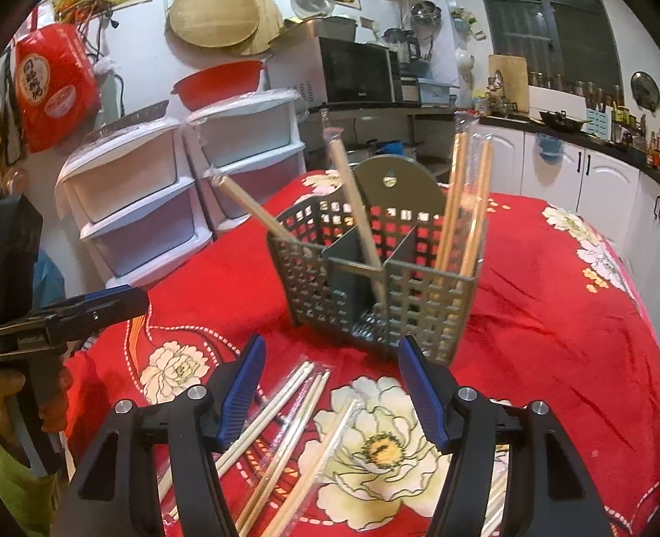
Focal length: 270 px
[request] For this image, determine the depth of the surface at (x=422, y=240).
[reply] 22.7 cm
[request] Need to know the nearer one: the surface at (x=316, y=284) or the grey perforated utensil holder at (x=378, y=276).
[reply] the grey perforated utensil holder at (x=378, y=276)
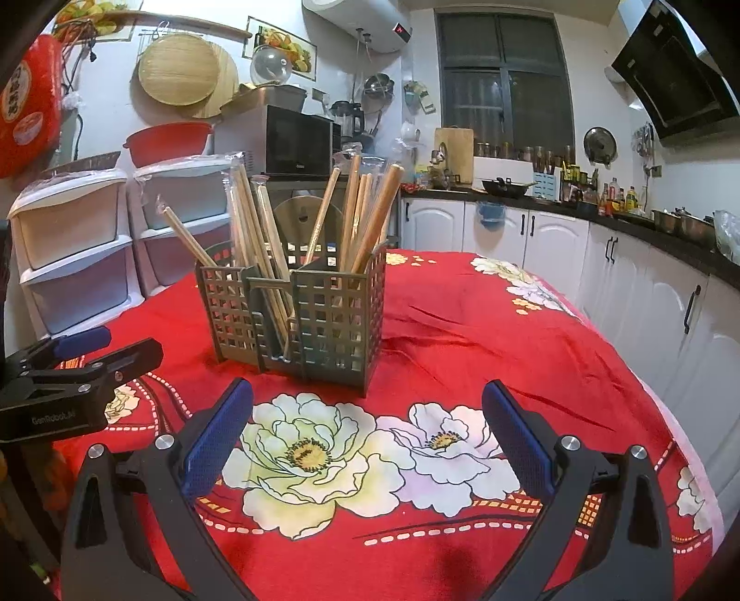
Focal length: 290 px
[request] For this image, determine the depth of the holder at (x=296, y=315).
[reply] 22.9 cm
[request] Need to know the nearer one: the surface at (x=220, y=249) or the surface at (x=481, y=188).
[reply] the surface at (x=220, y=249)
